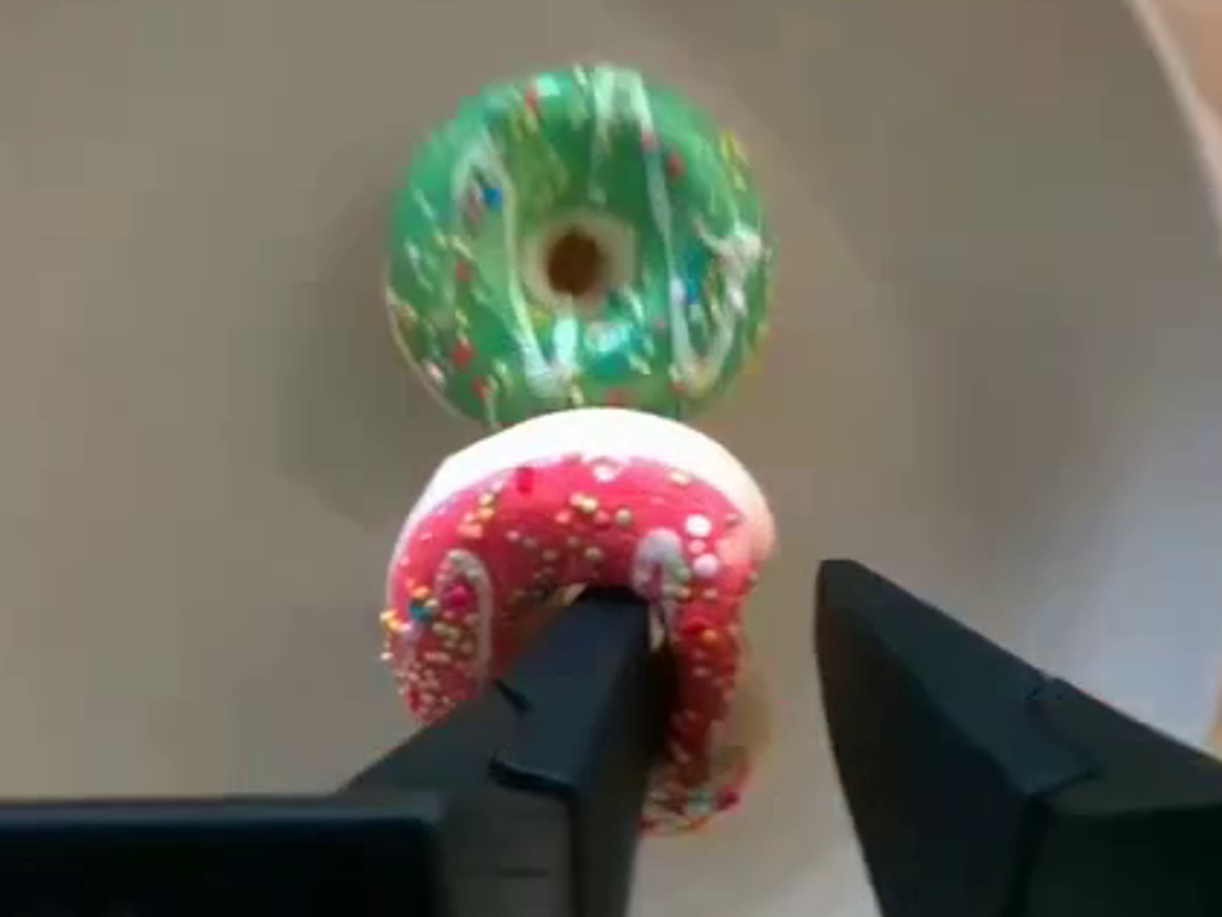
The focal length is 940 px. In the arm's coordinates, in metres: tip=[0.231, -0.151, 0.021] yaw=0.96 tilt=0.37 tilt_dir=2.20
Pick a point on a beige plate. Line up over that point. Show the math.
Beige plate: pixel (59, 346)
Spot straight below the gripper: (748, 595)
Error right in the image: about -0.087 m
Error up in the image: about 0.030 m
Image right, in the arm's axes = (cos(yaw), sin(yaw)) = (cos(0.96), sin(0.96)) = (0.574, 0.819)
Image up, in the arm's axes = (-sin(yaw), cos(yaw)) = (-0.819, 0.574)
Move = error right * image right + error up * image up = -0.087 * (0.574, 0.819) + 0.030 * (-0.819, 0.574) = (-0.075, -0.054) m
Goal = tip + move = (0.231, -0.151) + (-0.075, -0.054) = (0.156, -0.205) m
Distance to move = sqrt((-0.075)^2 + (-0.054)^2) = 0.092 m
Lined up already (within 0.02 m)? 0.092 >= 0.02, so no
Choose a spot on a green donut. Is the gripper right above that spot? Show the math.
Green donut: pixel (579, 242)
Spot straight below the gripper: (748, 595)
Error right in the image: about -0.020 m
Error up in the image: about 0.042 m
Image right, in the arm's axes = (cos(yaw), sin(yaw)) = (cos(0.96), sin(0.96)) = (0.574, 0.819)
Image up, in the arm's axes = (-sin(yaw), cos(yaw)) = (-0.819, 0.574)
Move = error right * image right + error up * image up = -0.020 * (0.574, 0.819) + 0.042 * (-0.819, 0.574) = (-0.046, 0.008) m
Goal = tip + move = (0.231, -0.151) + (-0.046, 0.008) = (0.185, -0.143) m
Distance to move = sqrt((-0.046)^2 + 0.008^2) = 0.047 m
Lined up (within 0.02 m)? 0.047 >= 0.02, so no
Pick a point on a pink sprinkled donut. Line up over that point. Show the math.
Pink sprinkled donut: pixel (555, 593)
Spot straight below the gripper: (748, 595)
Error right in the image: about -0.023 m
Error up in the image: about 0.003 m
Image right, in the arm's axes = (cos(yaw), sin(yaw)) = (cos(0.96), sin(0.96)) = (0.574, 0.819)
Image up, in the arm's axes = (-sin(yaw), cos(yaw)) = (-0.819, 0.574)
Move = error right * image right + error up * image up = -0.023 * (0.574, 0.819) + 0.003 * (-0.819, 0.574) = (-0.016, -0.017) m
Goal = tip + move = (0.231, -0.151) + (-0.016, -0.017) = (0.215, -0.168) m
Distance to move = sqrt((-0.016)^2 + (-0.017)^2) = 0.023 m
Lined up already (within 0.02 m)? 0.023 >= 0.02, so no
